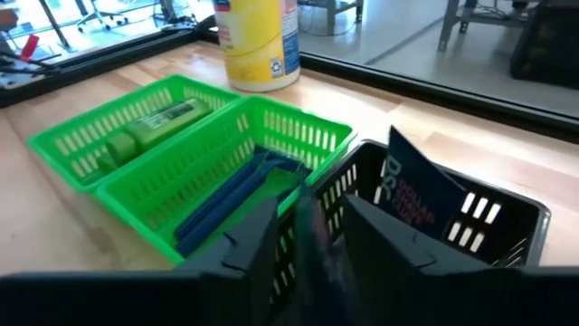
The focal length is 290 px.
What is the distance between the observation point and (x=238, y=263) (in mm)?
60

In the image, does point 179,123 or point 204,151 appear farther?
point 179,123

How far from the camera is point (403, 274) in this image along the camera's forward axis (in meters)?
0.063

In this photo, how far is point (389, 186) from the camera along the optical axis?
0.478 feet

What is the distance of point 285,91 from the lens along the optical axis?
1.323 feet

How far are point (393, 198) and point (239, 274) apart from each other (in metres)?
0.108

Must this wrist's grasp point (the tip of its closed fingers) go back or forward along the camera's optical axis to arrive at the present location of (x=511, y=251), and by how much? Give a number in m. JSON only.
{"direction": "forward", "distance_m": 0.049}

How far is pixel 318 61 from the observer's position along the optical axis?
17.09 inches

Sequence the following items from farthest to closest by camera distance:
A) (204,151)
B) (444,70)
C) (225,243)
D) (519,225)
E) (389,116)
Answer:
(444,70), (389,116), (204,151), (519,225), (225,243)

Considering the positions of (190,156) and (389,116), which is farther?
(389,116)

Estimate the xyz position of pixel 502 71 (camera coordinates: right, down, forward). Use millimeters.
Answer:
(1698, -704, 2294)

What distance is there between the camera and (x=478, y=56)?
253.4 centimetres

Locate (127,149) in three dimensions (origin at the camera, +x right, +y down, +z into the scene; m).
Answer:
(-0.134, -0.010, 0.247)

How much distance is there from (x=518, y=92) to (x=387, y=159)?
8.210ft

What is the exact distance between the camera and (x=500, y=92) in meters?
2.037

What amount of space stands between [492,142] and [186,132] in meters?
0.285

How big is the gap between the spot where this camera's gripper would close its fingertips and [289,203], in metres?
0.059

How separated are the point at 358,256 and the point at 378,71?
0.350 m

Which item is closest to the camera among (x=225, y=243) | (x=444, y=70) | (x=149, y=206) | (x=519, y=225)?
(x=225, y=243)

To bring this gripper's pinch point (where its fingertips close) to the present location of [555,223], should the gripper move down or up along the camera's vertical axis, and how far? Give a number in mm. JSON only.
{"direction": "down", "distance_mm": 26}

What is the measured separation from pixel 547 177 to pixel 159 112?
13.61 inches

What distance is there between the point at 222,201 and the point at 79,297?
20.3 centimetres

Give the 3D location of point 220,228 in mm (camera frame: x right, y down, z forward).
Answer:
(-49, 50, 219)

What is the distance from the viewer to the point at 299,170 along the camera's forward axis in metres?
0.239

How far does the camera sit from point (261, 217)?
0.085m

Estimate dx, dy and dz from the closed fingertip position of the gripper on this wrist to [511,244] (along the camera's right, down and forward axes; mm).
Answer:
(114, 27, 52)

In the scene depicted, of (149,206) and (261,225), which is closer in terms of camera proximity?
(261,225)
